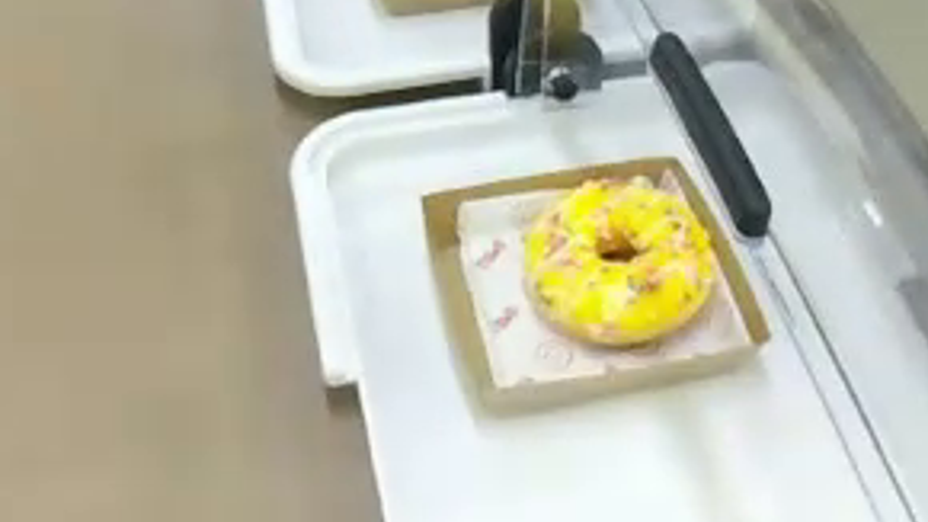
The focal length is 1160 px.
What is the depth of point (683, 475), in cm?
50.6
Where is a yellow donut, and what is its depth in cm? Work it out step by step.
Position in the image: (619, 257)
Edges: (526, 261), (712, 261)
Apparent size = 712 - 526 = 186 px
Actual size ≈ 9.2 cm
Depth = focal length * actual size / apparent size = 1160 * 9.2 / 186 = 57.4 cm
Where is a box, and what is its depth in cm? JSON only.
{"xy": [648, 369], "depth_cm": 52.9}
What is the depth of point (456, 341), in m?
0.562
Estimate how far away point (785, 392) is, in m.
0.535
